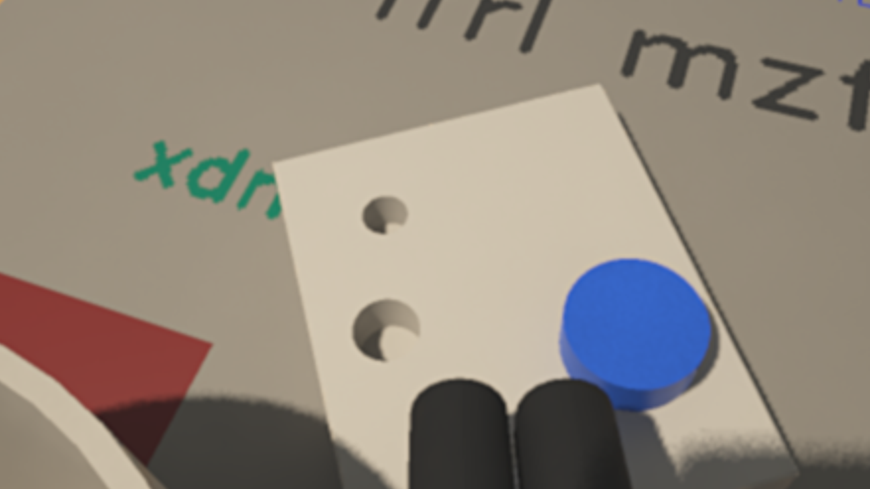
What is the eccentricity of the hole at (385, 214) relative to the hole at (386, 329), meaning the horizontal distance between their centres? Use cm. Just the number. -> 2.3
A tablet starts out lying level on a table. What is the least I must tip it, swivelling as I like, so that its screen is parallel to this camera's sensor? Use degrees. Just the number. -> 31
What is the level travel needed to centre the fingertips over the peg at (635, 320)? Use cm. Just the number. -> 2.9
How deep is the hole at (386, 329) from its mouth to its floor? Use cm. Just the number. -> 1.0
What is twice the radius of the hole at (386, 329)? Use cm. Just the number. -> 1.1
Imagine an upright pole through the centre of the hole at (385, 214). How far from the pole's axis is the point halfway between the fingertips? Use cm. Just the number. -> 5.0
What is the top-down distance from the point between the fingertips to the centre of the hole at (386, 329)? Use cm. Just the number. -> 3.0
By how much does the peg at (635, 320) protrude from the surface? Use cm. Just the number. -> 0.9
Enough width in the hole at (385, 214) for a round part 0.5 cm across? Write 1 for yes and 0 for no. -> 1
